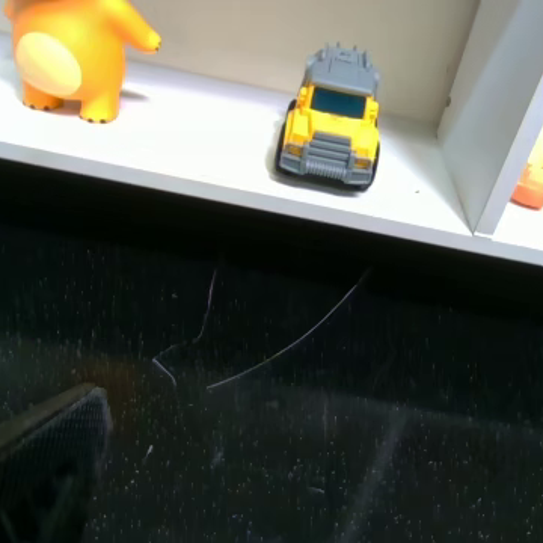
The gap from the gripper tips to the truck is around 225 mm.
